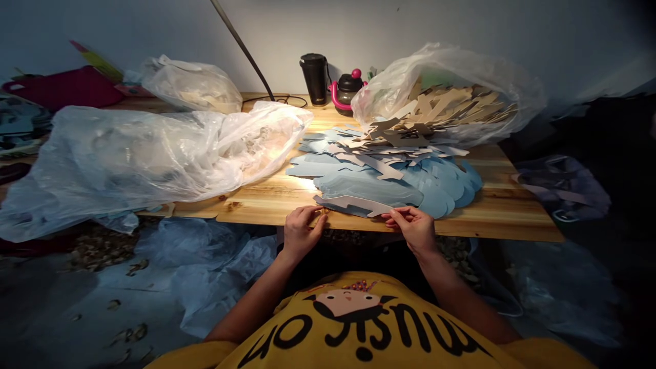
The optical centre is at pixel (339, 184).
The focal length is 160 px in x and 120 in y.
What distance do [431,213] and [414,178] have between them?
112 mm

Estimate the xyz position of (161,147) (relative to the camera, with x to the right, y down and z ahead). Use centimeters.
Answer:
(-37.3, -10.3, 33.8)

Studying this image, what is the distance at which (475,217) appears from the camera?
0.38 metres

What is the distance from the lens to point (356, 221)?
37.5cm

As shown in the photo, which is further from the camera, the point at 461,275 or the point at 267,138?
the point at 461,275

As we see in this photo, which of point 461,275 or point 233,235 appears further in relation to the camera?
point 233,235

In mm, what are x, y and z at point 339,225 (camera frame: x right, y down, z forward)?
(0, 121, 365)

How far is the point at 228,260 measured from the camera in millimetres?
825

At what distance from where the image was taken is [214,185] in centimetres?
41.2

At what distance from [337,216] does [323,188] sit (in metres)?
0.09

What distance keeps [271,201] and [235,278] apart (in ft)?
2.48

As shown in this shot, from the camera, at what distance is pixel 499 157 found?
0.51m

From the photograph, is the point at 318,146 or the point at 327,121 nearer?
the point at 318,146

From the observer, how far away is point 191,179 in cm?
36.5

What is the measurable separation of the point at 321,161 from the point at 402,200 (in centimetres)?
24.4

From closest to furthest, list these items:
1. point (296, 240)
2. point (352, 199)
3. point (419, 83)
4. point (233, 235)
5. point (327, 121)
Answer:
point (296, 240) → point (352, 199) → point (419, 83) → point (327, 121) → point (233, 235)

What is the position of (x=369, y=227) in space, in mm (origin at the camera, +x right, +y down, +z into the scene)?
(69, 128, 365)

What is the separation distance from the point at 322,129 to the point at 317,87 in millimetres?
222

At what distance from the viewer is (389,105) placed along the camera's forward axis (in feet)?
1.65

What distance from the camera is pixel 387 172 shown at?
38.0 cm

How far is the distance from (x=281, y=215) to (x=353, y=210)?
17.1 centimetres

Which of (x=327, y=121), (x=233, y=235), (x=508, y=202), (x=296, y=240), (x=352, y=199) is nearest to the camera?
(x=296, y=240)

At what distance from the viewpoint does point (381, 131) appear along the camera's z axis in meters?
0.36
